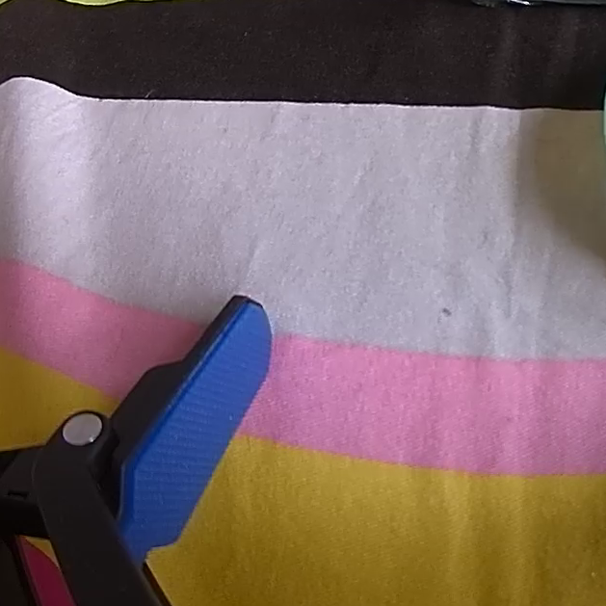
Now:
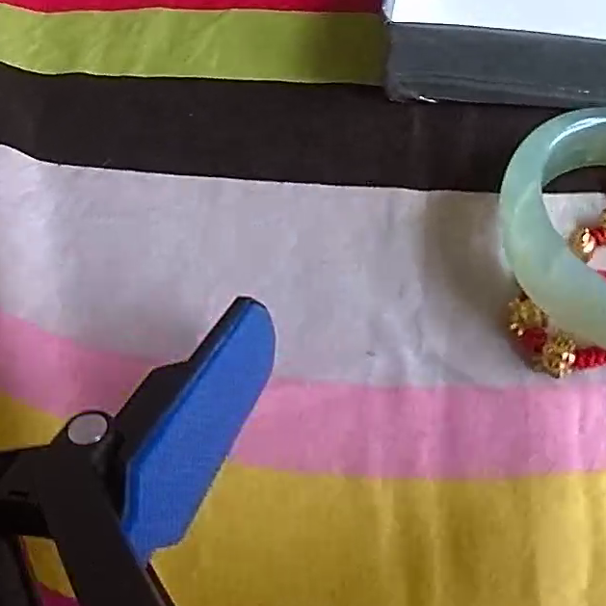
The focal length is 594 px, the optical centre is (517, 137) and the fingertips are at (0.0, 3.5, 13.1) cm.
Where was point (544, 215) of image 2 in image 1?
out of view
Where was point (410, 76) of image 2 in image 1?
out of view
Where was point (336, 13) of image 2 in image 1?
out of view
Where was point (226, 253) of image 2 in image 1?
[279, 194]
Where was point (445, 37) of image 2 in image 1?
out of view
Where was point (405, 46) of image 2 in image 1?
out of view
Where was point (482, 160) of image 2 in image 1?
[584, 72]
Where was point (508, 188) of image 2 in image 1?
out of view
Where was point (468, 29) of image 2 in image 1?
out of view
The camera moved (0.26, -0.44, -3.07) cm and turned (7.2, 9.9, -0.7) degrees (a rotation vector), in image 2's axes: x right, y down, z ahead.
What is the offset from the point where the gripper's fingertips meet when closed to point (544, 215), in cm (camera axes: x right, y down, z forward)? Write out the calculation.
Match in image 1: out of view, so can't triangulate
Depth by eye: about 14.3 cm
Right of the camera = (x - centre x) * depth / focal length = (544 - 517) * 14.3 / 594 = 0.7 cm
Down from the camera = (y - centre y) * depth / focal length = (215 - 137) * 14.3 / 594 = 1.9 cm
Offset = (right, down, depth) - fingertips = (0.7, 1.9, 14.3) - (0.0, 3.5, 13.1) = (0.7, -1.6, 1.2) cm
Between the fingers? no
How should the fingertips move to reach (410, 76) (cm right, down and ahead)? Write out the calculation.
Match in image 1: out of view, so can't triangulate
Depth by eye: about 18.7 cm
Right of the camera = (x - centre x) * depth / focal length = (410 - 517) * 18.7 / 594 = -3.4 cm
Down from the camera = (y - centre y) * depth / focal length = (76 - 137) * 18.7 / 594 = -1.9 cm
Offset = (right, down, depth) - fingertips = (-3.4, -1.9, 18.7) - (0.0, 3.5, 13.1) = (-3.4, -5.4, 5.6) cm
Between the fingers? no
